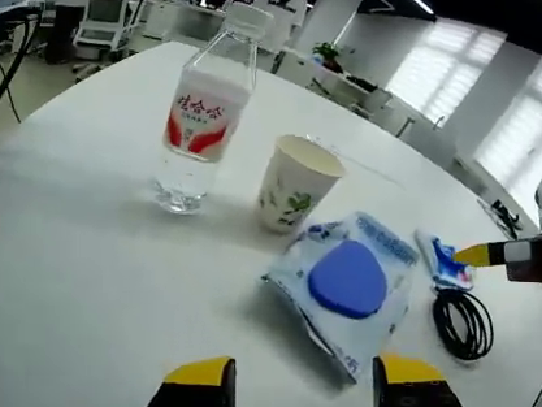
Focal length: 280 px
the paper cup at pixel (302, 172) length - 95 millimetres
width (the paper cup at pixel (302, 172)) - 56 millimetres
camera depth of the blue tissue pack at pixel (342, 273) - 264 millimetres
